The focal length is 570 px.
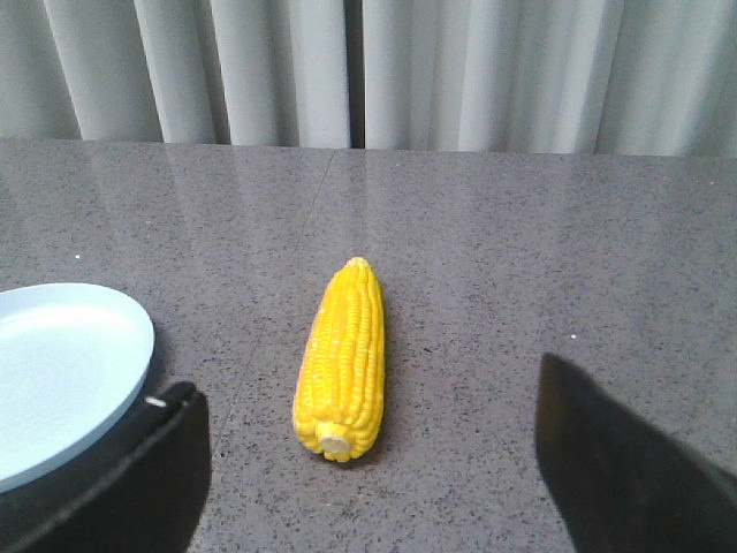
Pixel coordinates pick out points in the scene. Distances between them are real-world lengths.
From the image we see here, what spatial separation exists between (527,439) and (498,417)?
22 mm

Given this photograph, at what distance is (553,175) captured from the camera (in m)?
0.627

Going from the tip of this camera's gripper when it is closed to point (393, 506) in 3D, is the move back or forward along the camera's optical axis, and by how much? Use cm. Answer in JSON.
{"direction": "forward", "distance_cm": 18.6}

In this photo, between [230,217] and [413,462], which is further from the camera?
[230,217]

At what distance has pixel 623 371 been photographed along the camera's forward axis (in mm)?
380

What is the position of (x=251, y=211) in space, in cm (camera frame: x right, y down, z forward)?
(-11.5, -5.2, 57.5)

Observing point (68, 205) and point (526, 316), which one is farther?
point (68, 205)

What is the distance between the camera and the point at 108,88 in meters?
0.720

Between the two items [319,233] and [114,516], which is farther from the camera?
[319,233]

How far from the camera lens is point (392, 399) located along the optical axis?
36.4 cm

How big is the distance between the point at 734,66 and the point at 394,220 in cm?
42.0

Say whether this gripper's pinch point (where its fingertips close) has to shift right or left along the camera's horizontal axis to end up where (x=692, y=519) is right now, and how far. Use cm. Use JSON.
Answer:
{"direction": "right", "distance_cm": 3.5}

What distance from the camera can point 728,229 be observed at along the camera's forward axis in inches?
20.65

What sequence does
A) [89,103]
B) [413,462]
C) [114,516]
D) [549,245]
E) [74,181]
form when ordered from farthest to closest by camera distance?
[89,103], [74,181], [549,245], [413,462], [114,516]

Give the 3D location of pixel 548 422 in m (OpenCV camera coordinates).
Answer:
(0.036, 0.031, 0.112)

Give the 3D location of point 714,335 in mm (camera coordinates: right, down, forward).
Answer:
(248, 52, 407)

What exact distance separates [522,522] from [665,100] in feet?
1.777

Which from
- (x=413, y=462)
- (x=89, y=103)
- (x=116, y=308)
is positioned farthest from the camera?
(x=89, y=103)

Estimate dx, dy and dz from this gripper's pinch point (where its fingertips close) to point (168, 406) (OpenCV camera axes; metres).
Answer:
(-0.037, -0.007, -0.017)

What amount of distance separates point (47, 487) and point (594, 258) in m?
0.480

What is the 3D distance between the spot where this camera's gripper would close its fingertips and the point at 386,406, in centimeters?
25.0

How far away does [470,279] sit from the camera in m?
0.470

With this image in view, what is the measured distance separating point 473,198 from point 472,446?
31.0 centimetres

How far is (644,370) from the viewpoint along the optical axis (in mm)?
380

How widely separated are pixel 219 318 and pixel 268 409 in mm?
103

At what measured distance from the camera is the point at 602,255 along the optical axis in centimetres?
49.5

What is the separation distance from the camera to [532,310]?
0.435 m
